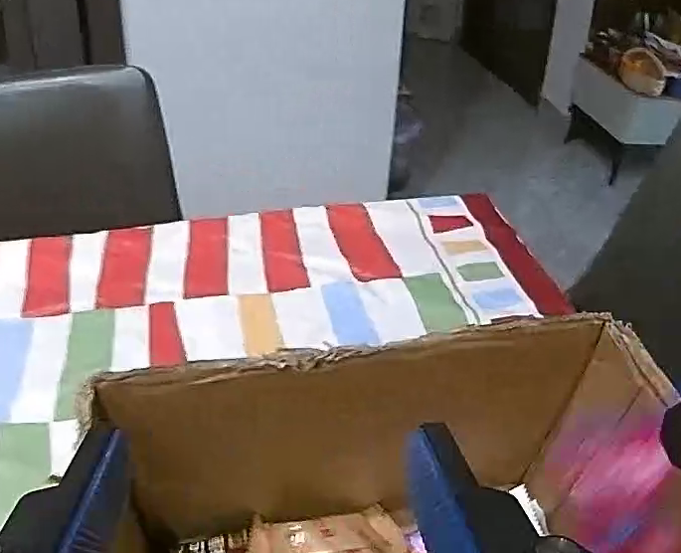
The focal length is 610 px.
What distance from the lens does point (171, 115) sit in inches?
50.03

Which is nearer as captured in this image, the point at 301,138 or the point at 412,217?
the point at 412,217

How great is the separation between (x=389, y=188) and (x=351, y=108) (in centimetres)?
64.9

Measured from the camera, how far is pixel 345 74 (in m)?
1.315

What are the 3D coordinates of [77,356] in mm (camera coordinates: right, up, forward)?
(-193, -60, 419)

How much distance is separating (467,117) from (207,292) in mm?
2302

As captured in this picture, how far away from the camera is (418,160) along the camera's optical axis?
222.2 cm

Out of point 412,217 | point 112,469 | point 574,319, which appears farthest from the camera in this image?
point 412,217

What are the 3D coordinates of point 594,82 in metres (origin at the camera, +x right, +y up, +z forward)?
(1.013, 0.753, 2.178)

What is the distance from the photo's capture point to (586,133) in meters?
2.432

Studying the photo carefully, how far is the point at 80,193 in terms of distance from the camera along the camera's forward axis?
0.611 metres

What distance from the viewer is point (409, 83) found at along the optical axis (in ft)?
9.258

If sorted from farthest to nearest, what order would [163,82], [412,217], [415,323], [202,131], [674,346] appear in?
1. [202,131]
2. [163,82]
3. [674,346]
4. [412,217]
5. [415,323]

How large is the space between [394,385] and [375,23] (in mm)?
1163

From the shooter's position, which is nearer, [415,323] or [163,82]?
[415,323]

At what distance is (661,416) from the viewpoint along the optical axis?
232mm

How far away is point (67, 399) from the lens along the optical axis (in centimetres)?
38.6

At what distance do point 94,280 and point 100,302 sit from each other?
0.030 metres

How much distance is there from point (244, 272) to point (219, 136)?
0.904m

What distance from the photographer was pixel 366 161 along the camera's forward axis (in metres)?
1.479

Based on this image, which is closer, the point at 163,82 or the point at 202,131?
the point at 163,82

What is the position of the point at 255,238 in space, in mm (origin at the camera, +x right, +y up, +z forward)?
(-76, 34, 546)

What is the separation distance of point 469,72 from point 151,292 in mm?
2901
